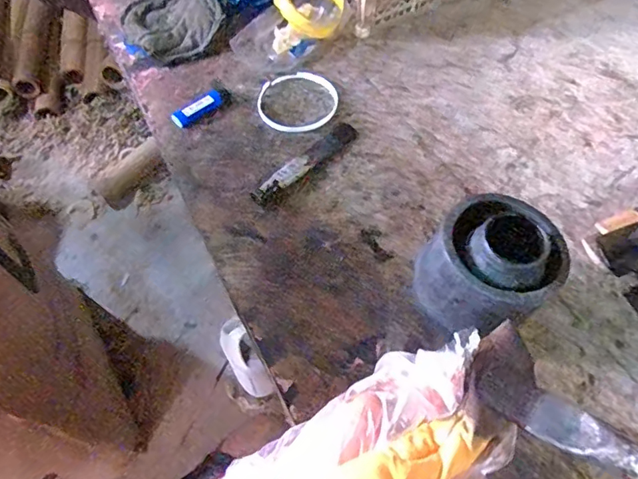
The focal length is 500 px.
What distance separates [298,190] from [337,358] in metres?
0.190

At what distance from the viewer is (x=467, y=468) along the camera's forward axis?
0.292 m

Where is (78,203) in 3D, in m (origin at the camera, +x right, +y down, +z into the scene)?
(-0.598, -0.089, 1.185)

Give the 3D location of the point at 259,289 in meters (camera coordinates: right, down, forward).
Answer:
(-0.062, 0.050, 0.508)

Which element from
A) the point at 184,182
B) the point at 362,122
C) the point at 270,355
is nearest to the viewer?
the point at 270,355

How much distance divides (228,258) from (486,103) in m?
0.389

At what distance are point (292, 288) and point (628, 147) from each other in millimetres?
442

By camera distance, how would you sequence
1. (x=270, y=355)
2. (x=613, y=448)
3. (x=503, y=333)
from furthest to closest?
(x=270, y=355) > (x=503, y=333) > (x=613, y=448)

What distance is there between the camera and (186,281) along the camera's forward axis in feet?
3.601

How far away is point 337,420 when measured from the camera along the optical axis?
31.0 centimetres

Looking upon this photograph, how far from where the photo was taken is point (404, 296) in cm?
50.7

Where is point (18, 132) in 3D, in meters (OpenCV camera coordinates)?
(-0.795, -0.283, 1.240)

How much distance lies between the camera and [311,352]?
1.584 ft

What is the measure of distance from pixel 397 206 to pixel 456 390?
0.285m

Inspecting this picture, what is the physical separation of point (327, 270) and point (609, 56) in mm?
510

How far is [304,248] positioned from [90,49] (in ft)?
3.580

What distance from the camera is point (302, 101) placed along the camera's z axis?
25.08 inches

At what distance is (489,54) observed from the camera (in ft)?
2.293

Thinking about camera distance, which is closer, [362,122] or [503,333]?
[503,333]

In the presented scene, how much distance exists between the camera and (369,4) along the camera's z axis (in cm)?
68.3

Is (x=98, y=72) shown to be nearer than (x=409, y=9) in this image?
No

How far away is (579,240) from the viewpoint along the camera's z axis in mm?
561

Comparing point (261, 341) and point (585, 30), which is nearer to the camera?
point (261, 341)
